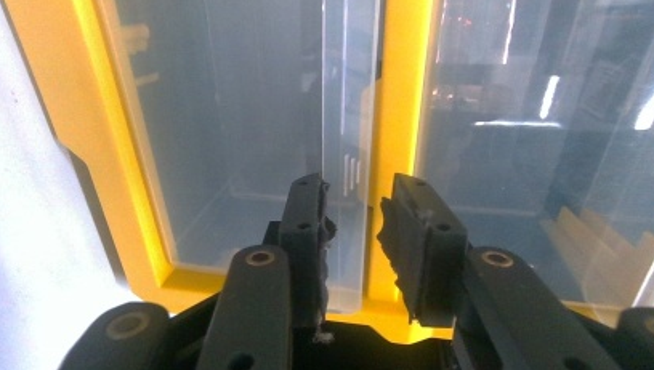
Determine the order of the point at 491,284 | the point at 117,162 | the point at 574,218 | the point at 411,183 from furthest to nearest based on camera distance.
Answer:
the point at 574,218, the point at 117,162, the point at 411,183, the point at 491,284

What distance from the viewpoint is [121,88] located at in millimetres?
112

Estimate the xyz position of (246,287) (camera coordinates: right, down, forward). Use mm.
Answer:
(-14, 18, 61)

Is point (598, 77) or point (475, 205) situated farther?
point (475, 205)

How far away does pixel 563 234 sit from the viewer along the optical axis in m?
0.160

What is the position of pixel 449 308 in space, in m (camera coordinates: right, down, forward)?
(0.026, 0.026, 0.073)

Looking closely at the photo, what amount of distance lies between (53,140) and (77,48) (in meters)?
0.036

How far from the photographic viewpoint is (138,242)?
0.132 m

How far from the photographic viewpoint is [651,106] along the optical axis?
0.429ft

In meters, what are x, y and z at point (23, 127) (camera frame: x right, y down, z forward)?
(-0.095, -0.018, 0.107)

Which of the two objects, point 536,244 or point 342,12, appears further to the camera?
point 536,244

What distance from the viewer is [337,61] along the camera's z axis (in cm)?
7.7

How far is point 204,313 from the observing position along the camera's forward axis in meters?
0.066

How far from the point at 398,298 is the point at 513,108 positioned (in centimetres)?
9.8

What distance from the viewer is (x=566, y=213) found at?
0.161 meters

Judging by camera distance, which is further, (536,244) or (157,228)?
(536,244)

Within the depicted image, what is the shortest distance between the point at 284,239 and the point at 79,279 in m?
0.108

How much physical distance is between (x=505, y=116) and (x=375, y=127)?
92 millimetres

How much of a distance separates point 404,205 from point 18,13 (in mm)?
120

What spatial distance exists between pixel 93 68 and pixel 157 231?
0.062m

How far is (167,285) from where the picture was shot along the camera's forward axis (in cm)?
13.3

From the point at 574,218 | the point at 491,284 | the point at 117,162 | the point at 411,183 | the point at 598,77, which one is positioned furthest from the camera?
the point at 574,218

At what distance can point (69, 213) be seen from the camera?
4.94 inches
